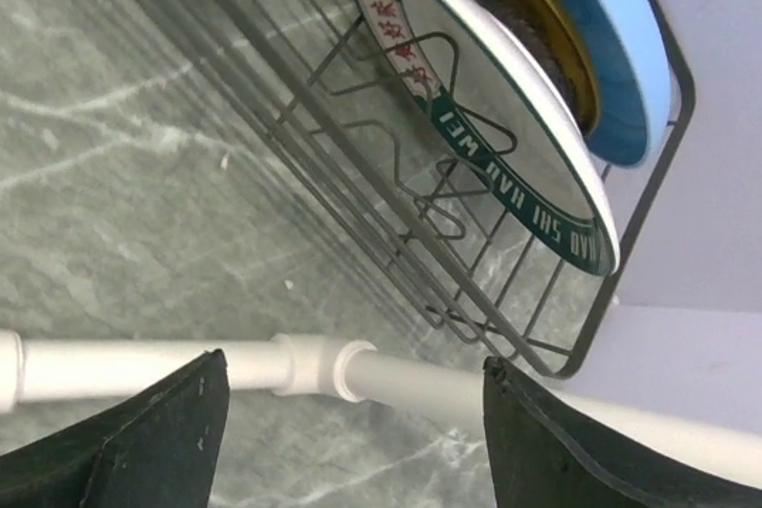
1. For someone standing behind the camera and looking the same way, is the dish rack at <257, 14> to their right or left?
left
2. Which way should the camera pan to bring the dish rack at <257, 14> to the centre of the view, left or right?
left
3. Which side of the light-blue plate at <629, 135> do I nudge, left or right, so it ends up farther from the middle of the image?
left
